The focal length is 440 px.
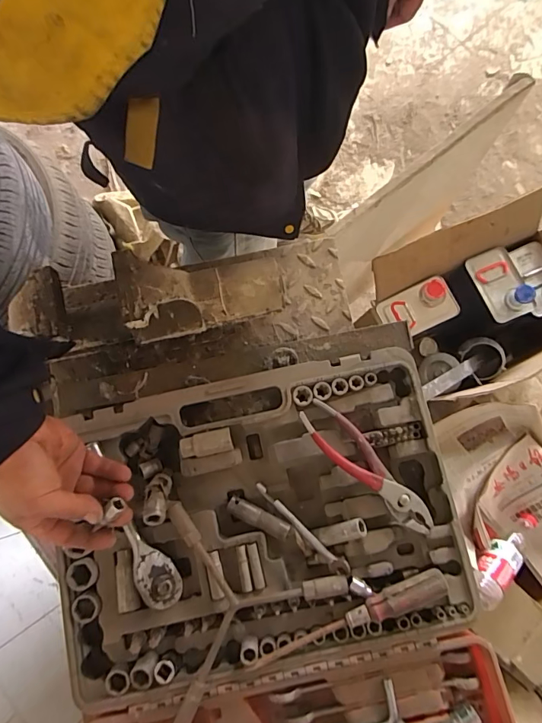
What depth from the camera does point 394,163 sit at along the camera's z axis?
1467 millimetres

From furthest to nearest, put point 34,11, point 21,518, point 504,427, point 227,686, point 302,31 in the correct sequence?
point 504,427 → point 227,686 → point 21,518 → point 302,31 → point 34,11

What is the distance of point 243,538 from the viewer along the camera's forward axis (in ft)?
1.675

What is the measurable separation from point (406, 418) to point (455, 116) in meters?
1.397

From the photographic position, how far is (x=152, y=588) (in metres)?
0.486

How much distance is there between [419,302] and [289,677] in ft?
2.683

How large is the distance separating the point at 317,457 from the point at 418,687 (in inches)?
10.72

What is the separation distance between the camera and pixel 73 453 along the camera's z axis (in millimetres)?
446

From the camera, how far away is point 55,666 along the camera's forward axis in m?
0.909

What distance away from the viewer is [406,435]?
0.526m

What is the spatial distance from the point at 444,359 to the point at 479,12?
1429mm

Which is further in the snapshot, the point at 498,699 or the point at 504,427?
the point at 504,427

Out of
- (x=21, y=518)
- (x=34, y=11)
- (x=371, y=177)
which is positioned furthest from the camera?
(x=371, y=177)

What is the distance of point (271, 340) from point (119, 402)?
0.710 ft

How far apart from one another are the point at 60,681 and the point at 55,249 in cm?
90.0

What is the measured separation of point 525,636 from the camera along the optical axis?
2.879 ft

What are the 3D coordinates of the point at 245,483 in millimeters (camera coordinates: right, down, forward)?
(-31, 150, 534)

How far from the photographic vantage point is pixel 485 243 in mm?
1046

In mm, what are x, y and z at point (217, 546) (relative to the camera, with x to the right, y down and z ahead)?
(-63, 215, 508)

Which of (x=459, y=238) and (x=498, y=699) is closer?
(x=498, y=699)

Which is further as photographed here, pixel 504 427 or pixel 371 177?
pixel 371 177

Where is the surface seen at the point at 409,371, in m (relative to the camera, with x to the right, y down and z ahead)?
(0.171, 0.013, 0.539)

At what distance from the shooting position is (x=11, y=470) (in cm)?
37.2
